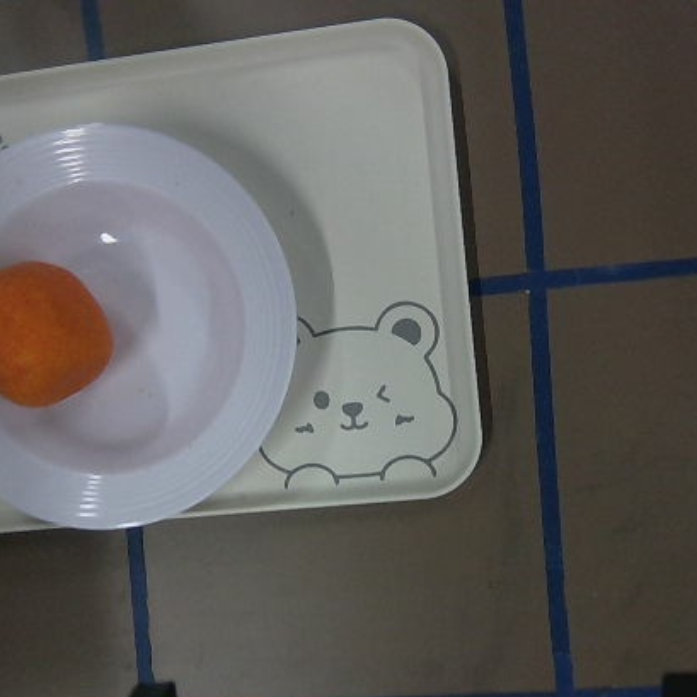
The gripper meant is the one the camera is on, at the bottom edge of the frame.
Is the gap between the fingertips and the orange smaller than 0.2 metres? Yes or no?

no

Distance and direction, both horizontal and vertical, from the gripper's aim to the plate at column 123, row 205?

Roughly 0.146 metres to the left and 0.141 metres up.

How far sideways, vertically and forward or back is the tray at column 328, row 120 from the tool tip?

0.029 metres to the left, 0.188 metres up and 0.310 metres forward from the fingertips.

